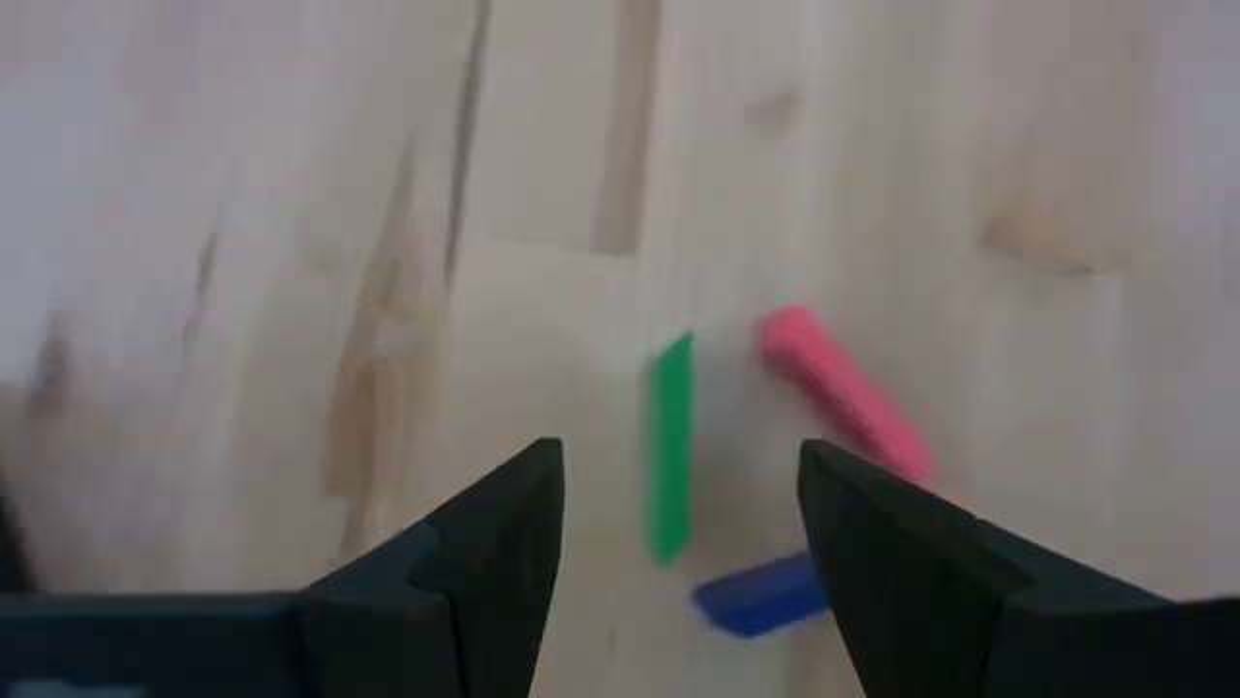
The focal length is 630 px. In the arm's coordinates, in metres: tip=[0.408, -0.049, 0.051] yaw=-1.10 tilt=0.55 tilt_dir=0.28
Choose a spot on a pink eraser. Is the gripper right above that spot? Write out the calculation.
Pink eraser: pixel (803, 351)
Where the gripper would land: (649, 469)
Offset right in the image ~ 0.033 m
Offset up in the image ~ 0.025 m
Image right, in the arm's axes = (cos(yaw), sin(yaw)) = (cos(-1.10), sin(-1.10)) = (0.454, -0.891)
Image up, in the arm's axes = (-sin(yaw), cos(yaw)) = (0.891, 0.454)
Move = offset right * image right + offset up * image up = 0.033 * (0.454, -0.891) + 0.025 * (0.891, 0.454) = (0.037, -0.018) m
Goal = tip + move = (0.408, -0.049) + (0.037, -0.018) = (0.445, -0.067) m
Length of the move = sqrt(0.037**2 + (-0.018)**2) = 0.041 m
Lined up (within 0.02 m)? 0.041 >= 0.02, so no
